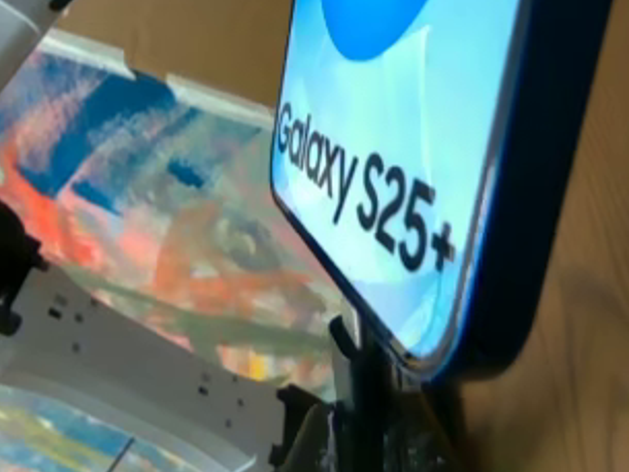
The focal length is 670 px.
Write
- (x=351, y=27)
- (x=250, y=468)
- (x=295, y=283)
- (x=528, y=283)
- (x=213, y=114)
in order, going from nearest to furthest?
(x=528, y=283), (x=351, y=27), (x=250, y=468), (x=213, y=114), (x=295, y=283)

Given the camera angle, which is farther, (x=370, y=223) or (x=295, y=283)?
(x=295, y=283)

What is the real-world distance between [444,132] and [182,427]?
1.310ft

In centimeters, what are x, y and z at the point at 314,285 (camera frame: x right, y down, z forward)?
(0.2, 8.4, 116.1)

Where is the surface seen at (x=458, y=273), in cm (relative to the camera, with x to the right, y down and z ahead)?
(1.2, 0.3, 5.6)

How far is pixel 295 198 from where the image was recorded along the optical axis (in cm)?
10.5

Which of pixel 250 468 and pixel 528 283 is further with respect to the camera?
pixel 250 468

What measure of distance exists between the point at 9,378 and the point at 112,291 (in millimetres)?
835

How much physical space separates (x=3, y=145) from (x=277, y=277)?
47.6 cm

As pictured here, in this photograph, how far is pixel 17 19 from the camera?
0.246m

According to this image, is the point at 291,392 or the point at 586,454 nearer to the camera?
the point at 586,454

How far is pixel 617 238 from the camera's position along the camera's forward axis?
1.395 ft

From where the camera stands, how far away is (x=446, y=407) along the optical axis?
22.93 inches

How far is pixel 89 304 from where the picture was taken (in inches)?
16.60

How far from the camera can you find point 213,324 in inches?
48.62

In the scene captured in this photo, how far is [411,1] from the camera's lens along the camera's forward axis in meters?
0.068

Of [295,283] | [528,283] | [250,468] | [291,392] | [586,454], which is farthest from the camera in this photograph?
[295,283]

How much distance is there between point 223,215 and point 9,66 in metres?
0.819

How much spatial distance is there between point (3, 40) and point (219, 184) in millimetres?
795

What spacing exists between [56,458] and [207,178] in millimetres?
911

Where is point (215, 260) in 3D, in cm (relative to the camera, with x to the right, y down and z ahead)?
(-16.5, 4.1, 114.3)

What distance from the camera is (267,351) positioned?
1272mm

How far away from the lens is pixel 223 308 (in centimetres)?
121.1
